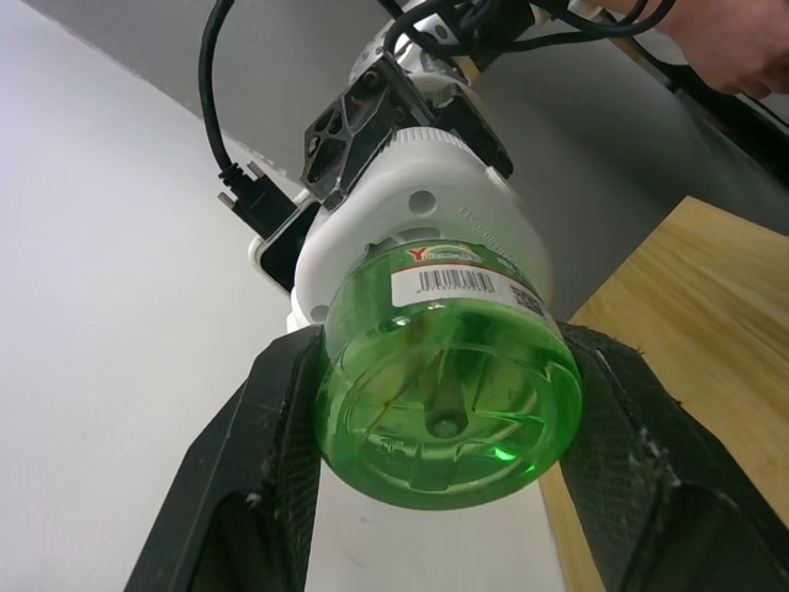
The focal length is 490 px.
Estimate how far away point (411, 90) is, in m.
0.140
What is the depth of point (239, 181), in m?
0.171
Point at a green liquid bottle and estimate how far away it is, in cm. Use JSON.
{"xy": [448, 406], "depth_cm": 7.6}
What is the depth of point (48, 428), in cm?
27.2
